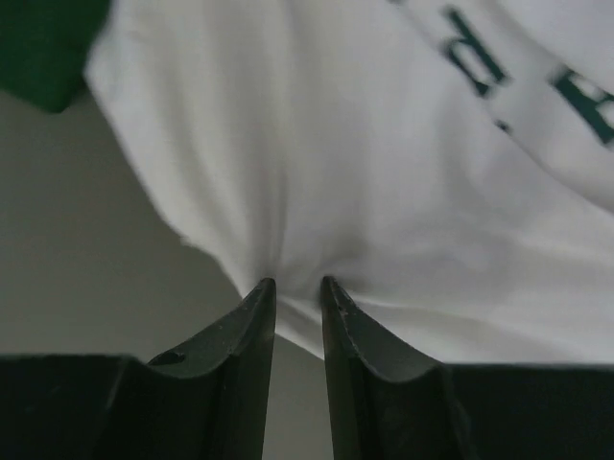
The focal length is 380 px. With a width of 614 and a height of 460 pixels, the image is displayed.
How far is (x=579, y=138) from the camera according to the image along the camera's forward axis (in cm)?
11.8

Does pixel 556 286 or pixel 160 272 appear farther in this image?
pixel 160 272

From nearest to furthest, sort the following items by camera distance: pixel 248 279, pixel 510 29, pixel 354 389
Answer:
pixel 354 389
pixel 510 29
pixel 248 279

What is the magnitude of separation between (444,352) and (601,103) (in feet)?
0.319

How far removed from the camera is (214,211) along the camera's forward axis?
0.477 feet

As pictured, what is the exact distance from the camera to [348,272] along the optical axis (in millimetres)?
141

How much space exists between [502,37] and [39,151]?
175 millimetres

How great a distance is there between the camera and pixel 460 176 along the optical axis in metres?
0.127

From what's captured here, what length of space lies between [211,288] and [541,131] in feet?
0.439

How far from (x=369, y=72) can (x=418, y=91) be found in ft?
0.058

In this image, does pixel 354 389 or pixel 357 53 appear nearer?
pixel 354 389

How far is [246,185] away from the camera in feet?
0.467

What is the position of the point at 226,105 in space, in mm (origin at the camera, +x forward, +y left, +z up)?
(137, 29, 47)

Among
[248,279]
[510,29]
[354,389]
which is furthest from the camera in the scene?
[248,279]

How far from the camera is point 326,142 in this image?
134 mm

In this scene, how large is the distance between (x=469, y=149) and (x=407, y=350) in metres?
0.077

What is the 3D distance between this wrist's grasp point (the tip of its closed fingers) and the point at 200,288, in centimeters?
4.2

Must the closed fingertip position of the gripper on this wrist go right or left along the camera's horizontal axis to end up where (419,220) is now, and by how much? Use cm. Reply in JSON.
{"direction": "right", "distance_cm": 4.3}

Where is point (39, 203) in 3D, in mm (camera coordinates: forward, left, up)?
(157, 113, 13)

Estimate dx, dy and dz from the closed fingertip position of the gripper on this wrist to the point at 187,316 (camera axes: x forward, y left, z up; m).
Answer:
(0.013, 0.048, -0.016)

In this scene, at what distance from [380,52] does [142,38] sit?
0.277 ft

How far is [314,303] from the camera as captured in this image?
147 mm

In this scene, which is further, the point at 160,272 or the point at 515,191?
the point at 160,272

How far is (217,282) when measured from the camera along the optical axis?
15.6cm

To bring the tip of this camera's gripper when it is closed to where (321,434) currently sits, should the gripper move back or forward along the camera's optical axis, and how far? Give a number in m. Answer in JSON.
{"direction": "forward", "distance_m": 0.021}

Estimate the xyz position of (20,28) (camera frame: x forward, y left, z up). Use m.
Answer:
(0.133, 0.102, 0.073)

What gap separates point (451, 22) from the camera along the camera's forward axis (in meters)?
0.119
